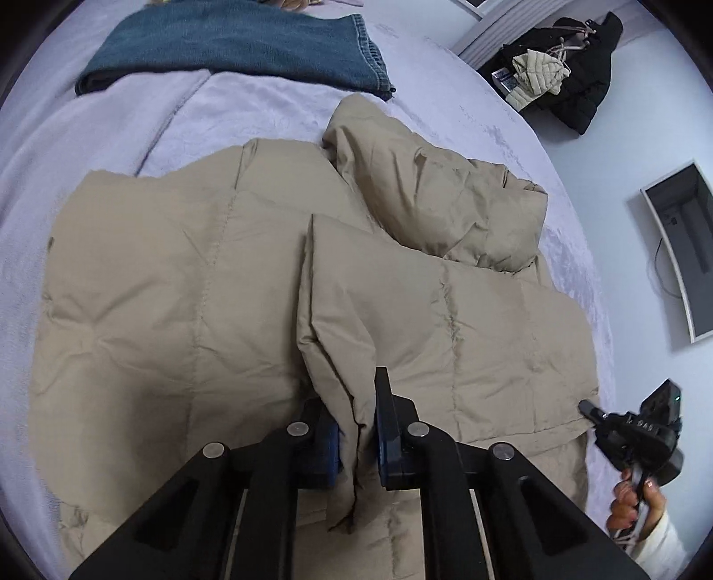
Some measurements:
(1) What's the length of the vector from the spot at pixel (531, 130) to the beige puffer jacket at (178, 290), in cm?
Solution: 109.2
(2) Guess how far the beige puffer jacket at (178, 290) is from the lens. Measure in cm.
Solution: 10.0
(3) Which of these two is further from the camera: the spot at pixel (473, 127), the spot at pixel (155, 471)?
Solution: spot at pixel (473, 127)
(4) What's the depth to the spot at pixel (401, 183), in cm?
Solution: 16.8
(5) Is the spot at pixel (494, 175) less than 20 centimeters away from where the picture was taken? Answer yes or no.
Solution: No.
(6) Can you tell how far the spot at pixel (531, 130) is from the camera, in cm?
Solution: 68.7
